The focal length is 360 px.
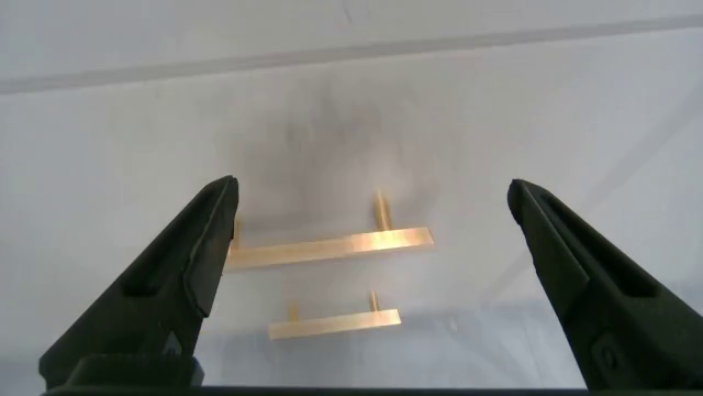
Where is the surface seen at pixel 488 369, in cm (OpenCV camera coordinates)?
(23.9, 29.5, 61.4)

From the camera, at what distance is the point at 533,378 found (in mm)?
600

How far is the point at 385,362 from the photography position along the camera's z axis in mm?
636

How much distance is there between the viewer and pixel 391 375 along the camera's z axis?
0.62m

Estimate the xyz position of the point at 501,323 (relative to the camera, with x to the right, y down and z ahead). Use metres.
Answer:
(0.277, 0.230, 0.650)

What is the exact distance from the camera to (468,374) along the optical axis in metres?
0.61

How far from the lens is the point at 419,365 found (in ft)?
2.06

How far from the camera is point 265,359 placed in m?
0.66

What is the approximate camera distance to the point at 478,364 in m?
0.62

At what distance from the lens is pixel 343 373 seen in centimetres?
63.3

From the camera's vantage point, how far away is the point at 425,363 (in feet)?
2.06

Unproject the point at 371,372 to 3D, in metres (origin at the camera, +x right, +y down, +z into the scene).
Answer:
(0.039, 0.307, 0.629)
